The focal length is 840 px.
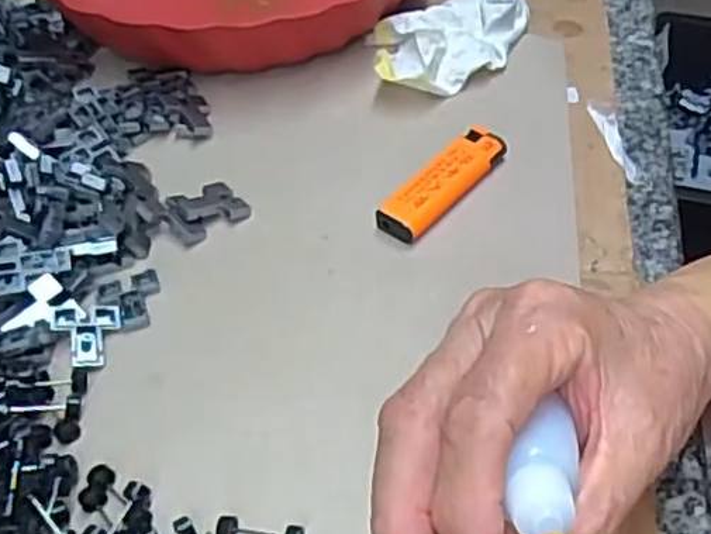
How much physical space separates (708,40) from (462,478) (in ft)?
2.513

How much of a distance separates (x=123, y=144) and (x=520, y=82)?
8.77 inches

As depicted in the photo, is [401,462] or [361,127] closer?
[401,462]

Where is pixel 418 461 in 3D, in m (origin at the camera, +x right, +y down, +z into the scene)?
(0.017, 0.050, 0.218)

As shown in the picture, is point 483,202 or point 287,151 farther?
point 287,151

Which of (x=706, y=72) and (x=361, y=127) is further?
(x=706, y=72)

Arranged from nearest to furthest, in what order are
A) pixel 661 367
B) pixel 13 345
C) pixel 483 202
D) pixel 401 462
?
pixel 401 462 < pixel 661 367 < pixel 13 345 < pixel 483 202

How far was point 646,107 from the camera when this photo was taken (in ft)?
1.580

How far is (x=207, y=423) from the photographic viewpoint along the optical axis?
343 millimetres

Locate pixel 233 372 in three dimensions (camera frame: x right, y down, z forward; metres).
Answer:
(-0.050, 0.044, 0.363)

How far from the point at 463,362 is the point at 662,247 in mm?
208

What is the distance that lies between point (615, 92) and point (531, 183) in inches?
4.37

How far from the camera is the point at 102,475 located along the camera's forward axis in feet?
1.057

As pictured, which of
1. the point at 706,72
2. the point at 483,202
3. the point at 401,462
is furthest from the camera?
the point at 706,72

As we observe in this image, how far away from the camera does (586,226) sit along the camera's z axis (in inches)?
16.01

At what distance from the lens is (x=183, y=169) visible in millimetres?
453

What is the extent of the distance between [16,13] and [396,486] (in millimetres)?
447

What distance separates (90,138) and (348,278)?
6.28 inches

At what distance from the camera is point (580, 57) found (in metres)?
0.505

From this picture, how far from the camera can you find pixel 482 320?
0.800 feet

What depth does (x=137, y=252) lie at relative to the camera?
0.410m

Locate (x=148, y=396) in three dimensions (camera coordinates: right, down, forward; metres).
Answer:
(-0.081, 0.052, 0.354)

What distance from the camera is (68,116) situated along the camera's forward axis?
1.499 feet
